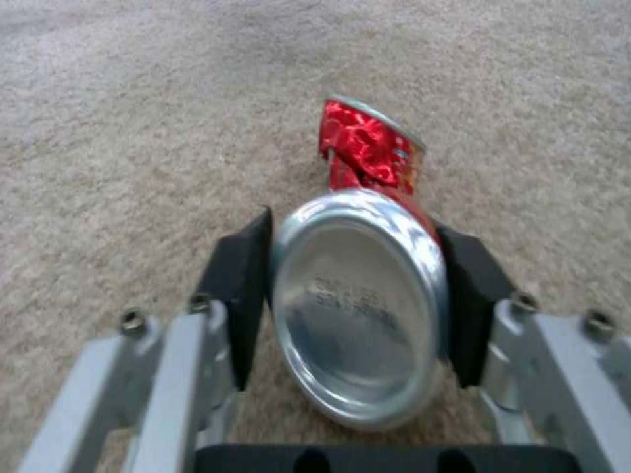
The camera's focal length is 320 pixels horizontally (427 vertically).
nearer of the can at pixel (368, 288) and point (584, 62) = the can at pixel (368, 288)
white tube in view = false
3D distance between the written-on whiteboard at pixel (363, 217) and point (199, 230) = not in this picture
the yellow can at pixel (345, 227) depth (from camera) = no yellow can in view
